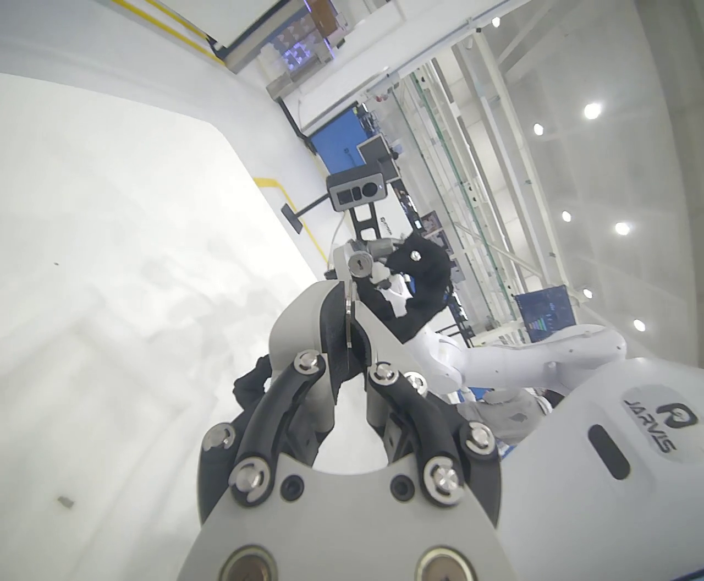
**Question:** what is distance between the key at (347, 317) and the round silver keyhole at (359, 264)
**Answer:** The distance is about 83 mm.

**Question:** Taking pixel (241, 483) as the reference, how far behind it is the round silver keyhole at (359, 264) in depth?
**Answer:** by 148 mm

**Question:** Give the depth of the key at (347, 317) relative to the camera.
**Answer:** 130 mm.

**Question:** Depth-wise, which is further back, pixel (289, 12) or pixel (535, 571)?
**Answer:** It would be pixel (289, 12).

